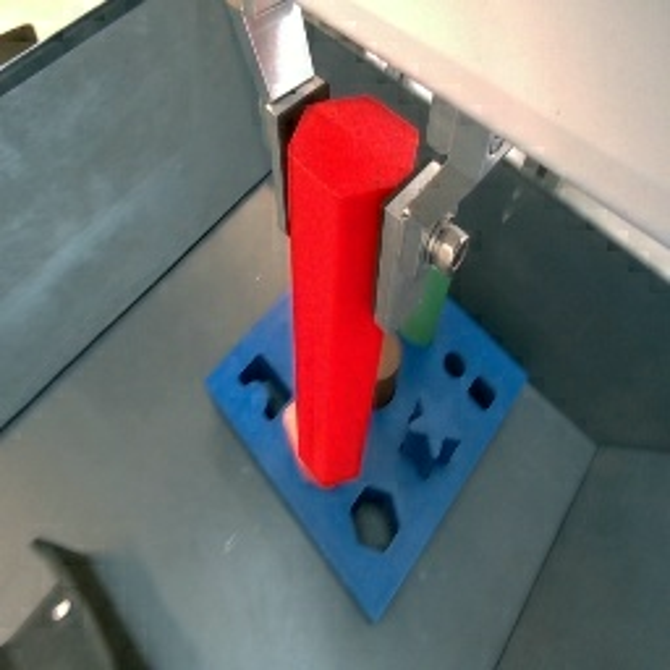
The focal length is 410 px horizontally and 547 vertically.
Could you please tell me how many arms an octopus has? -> An octopus has eight arms.
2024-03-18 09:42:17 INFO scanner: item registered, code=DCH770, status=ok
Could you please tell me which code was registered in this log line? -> DCH770
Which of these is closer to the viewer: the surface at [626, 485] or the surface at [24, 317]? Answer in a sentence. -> Of the surface at [626, 485] and the surface at [24, 317], the shallower in depth is the surface at [626, 485].
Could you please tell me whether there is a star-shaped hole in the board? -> Yes, there is a star-shaped hole in the board.
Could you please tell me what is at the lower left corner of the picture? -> A dark, blurry part with a shiny screw
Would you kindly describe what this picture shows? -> A metal gripper holds a long red hexagonal block above a blue board with variously shaped holes, inside a grey-walled area.
